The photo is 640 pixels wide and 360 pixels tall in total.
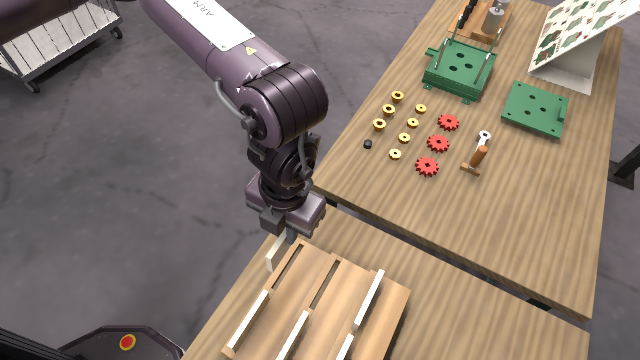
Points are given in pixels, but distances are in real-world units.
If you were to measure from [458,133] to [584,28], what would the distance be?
0.511 metres

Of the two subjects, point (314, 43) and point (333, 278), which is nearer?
point (333, 278)

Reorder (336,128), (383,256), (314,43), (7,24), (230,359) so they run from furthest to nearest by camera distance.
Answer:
(314,43) > (336,128) > (383,256) > (230,359) > (7,24)

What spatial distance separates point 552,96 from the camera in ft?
3.617

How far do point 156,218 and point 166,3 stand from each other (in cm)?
150.2

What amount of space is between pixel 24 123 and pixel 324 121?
63.92 inches

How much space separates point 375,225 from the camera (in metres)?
1.759

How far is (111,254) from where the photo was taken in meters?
1.611

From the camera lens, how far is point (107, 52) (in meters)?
2.392

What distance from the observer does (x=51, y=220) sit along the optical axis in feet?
5.545

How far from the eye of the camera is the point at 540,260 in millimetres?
817

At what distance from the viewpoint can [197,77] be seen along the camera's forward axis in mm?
2297

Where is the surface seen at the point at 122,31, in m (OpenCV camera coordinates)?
(-1.336, -1.005, 2.527)

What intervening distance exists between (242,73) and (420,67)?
3.093ft

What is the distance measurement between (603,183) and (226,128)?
1.692 m

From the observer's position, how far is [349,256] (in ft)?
2.624

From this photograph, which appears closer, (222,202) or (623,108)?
(222,202)

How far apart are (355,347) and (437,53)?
2.994ft

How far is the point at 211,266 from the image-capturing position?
1.603 metres

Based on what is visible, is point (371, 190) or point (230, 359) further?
point (371, 190)

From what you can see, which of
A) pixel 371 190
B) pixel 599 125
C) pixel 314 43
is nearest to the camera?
pixel 371 190

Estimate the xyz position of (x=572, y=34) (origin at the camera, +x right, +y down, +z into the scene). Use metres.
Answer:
(0.763, -0.440, 1.128)

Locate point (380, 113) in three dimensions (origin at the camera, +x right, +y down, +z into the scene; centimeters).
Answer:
(17.1, -18.8, 105.6)
